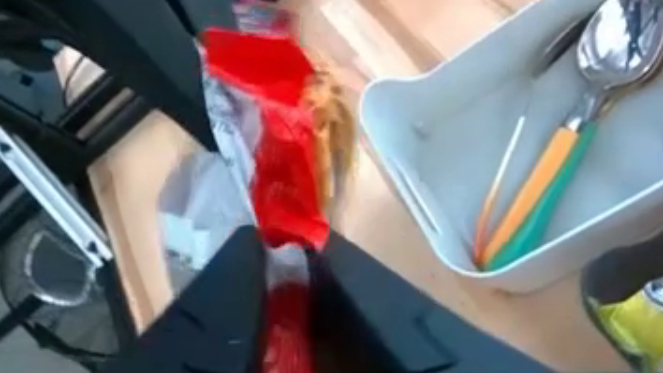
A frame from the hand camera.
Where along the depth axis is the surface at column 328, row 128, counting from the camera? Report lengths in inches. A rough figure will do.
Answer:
4 in or so.
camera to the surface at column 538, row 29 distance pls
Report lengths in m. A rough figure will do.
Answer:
Its depth is about 0.39 m.
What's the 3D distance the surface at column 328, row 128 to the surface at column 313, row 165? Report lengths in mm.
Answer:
9 mm
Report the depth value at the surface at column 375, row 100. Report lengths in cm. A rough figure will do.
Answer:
Somewhere near 38 cm.
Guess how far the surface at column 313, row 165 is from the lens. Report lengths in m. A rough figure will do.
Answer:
The depth is 0.10 m.
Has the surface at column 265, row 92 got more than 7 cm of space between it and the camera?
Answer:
Yes.
